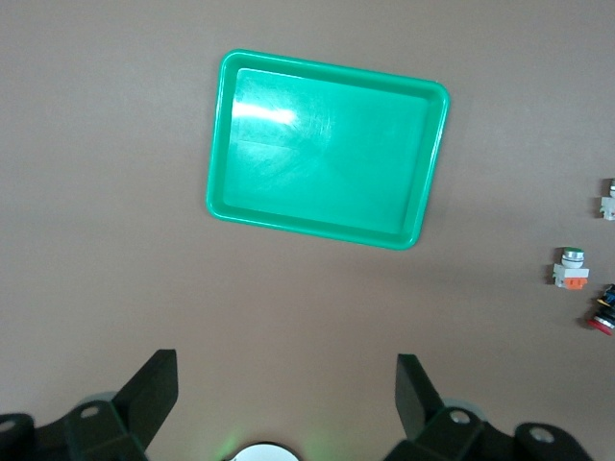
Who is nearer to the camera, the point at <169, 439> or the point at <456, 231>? the point at <456, 231>
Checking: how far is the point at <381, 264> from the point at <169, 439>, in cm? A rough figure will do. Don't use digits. fifty-three centimetres
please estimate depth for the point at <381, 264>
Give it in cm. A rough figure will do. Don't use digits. sixty-two centimetres
